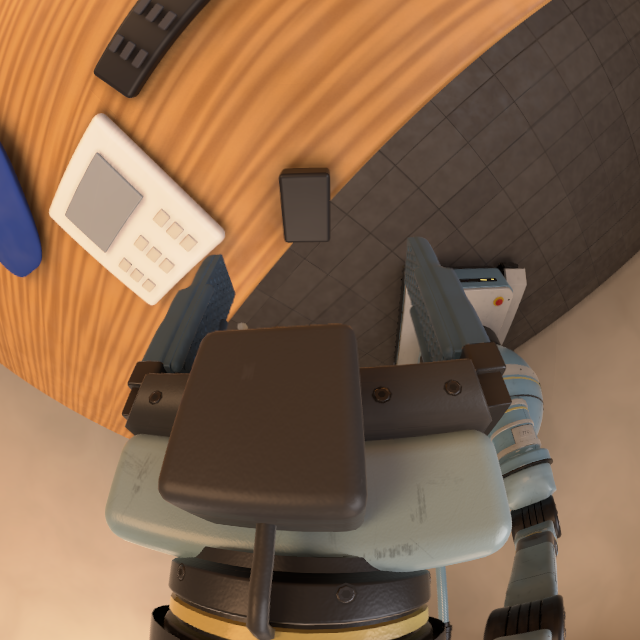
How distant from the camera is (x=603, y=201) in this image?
0.86 meters

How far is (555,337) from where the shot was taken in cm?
133.1

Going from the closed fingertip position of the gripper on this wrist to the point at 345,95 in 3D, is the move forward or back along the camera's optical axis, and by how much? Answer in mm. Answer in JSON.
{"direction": "forward", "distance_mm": 50}

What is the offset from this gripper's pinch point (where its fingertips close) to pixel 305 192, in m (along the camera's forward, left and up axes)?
(0.091, 0.010, 0.083)

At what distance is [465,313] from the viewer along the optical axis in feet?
0.32

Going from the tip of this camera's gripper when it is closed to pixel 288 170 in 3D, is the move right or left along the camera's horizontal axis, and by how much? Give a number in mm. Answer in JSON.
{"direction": "left", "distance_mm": 25}

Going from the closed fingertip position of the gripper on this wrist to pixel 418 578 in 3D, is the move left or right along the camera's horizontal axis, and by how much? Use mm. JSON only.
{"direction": "right", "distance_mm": 22}

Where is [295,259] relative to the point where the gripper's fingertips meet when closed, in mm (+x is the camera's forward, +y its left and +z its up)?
(1025, 95, 212)

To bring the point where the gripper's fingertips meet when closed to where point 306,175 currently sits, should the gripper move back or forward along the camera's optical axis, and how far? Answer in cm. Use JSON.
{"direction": "forward", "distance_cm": 8.1}

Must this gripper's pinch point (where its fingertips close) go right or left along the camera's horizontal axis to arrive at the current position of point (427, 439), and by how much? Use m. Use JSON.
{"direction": "right", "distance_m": 0.026}

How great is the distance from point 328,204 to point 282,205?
41mm

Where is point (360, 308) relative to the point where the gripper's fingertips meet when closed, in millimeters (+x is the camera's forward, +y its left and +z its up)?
(1196, -185, 24)

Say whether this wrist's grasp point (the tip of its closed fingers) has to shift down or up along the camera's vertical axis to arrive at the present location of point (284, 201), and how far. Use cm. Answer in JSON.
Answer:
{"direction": "up", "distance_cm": 7.7}

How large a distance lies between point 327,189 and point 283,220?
51 millimetres

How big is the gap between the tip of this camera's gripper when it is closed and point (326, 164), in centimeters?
14.9

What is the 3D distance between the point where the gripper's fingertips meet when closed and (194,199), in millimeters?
197

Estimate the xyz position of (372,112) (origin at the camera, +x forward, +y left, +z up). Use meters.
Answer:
(0.215, -0.045, 0.179)

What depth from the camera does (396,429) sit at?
62 millimetres

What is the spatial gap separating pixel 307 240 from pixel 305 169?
0.07 m

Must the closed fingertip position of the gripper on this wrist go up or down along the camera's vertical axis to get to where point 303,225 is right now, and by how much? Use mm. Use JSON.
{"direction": "up", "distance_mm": 59}
